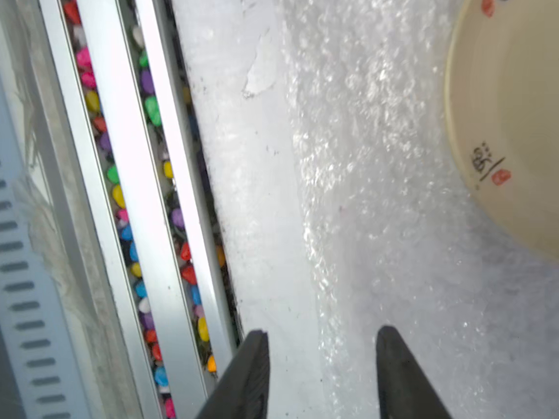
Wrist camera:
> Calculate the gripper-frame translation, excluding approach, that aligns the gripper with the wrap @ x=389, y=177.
Right 3.5 centimetres, then up 0.5 centimetres.
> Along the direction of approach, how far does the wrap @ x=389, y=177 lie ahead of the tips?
8.8 centimetres.
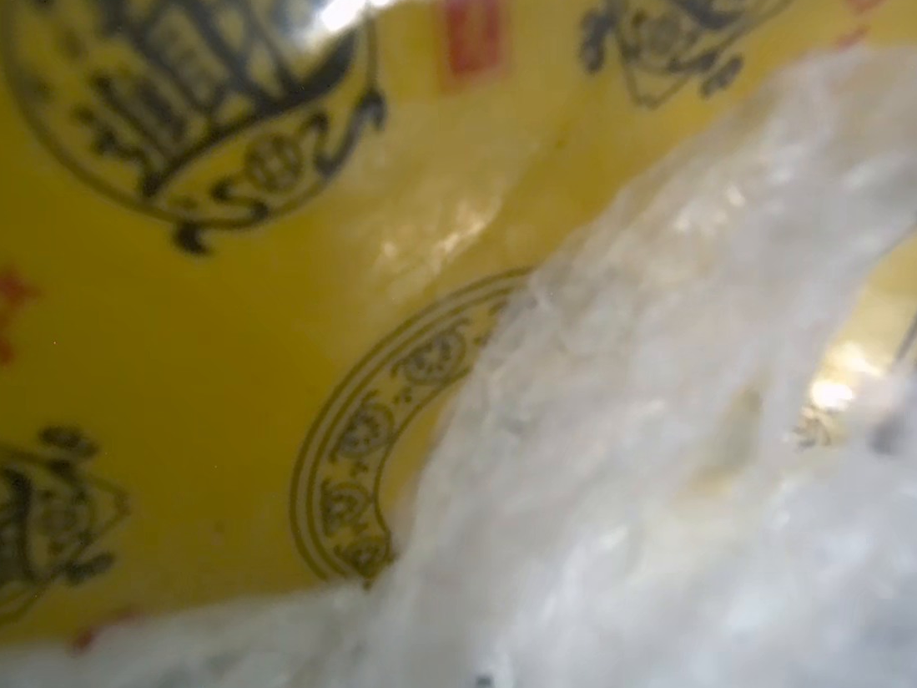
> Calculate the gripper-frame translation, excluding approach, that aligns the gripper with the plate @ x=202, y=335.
Left 3.4 centimetres, then up 5.6 centimetres.
